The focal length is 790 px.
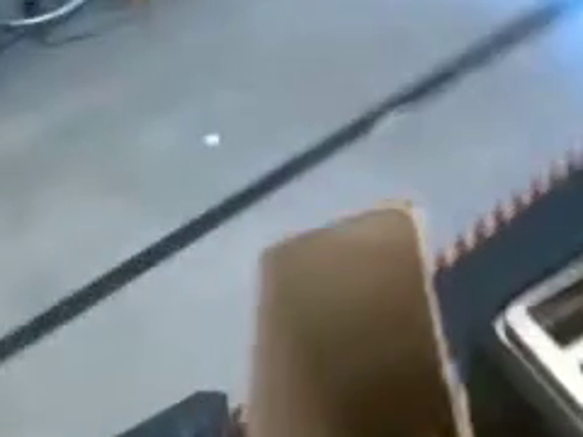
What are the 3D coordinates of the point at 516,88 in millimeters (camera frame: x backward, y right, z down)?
(-2171, 628, -361)

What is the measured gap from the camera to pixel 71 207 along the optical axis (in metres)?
2.168

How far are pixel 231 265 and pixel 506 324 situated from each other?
150.9 cm

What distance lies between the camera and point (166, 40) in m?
2.677

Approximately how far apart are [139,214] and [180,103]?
46.3 centimetres

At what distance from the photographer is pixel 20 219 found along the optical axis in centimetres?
217.9

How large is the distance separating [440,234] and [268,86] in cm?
80.1

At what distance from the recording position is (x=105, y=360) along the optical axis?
1.773m

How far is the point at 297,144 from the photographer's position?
7.110 feet

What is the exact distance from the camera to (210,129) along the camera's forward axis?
229.4 cm

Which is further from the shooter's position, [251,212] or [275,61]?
[275,61]

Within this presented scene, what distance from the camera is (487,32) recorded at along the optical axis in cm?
237.5

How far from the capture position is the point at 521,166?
6.414ft

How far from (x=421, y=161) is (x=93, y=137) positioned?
967 millimetres

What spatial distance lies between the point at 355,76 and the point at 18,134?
1.014 metres

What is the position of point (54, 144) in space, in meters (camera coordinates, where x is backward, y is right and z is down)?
(-2.392, -0.676, -0.208)

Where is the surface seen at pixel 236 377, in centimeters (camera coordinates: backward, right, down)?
(-166.4, -11.2, 33.8)

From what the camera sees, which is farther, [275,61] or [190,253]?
[275,61]

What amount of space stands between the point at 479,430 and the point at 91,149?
2.010 meters

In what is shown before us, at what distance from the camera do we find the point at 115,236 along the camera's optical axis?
2.054 meters
